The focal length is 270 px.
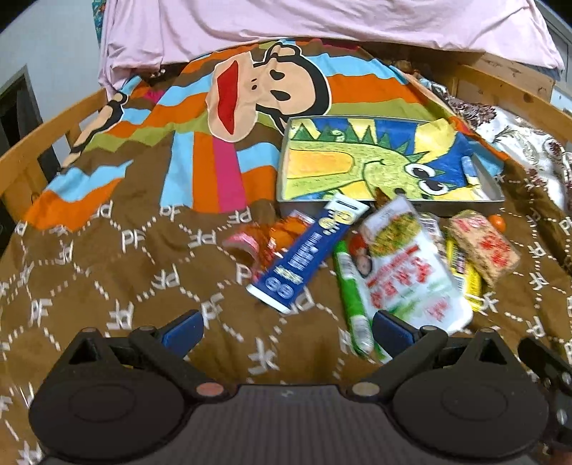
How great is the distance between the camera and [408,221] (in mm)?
243

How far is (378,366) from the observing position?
209mm

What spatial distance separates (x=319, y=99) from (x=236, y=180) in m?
0.310

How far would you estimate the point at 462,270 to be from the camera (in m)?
0.260

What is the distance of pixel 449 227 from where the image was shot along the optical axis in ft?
0.960

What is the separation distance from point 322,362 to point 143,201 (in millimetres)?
295

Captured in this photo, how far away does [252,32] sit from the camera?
1.827 ft

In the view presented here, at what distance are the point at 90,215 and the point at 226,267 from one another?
215 millimetres

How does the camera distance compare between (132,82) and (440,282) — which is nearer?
(440,282)

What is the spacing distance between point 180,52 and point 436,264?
2.884ft

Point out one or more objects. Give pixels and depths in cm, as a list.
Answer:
- shallow tray [494,187]: 32.7 cm
- orange packet [282,236]: 29.7 cm
- blue tube box [309,250]: 27.5 cm
- big white bag [407,264]: 22.3 cm
- yellow pack [463,272]: 25.9 cm
- green stick pack [352,299]: 25.3 cm

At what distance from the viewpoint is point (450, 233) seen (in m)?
0.292

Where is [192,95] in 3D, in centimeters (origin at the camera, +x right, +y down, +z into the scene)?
(-22.1, -35.2, 51.0)

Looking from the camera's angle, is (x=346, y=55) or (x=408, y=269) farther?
(x=346, y=55)

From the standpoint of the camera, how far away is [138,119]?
1.676ft

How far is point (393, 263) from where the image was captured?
0.779 ft

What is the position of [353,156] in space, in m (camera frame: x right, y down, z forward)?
(0.117, -0.165, 0.446)

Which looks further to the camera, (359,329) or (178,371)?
(359,329)
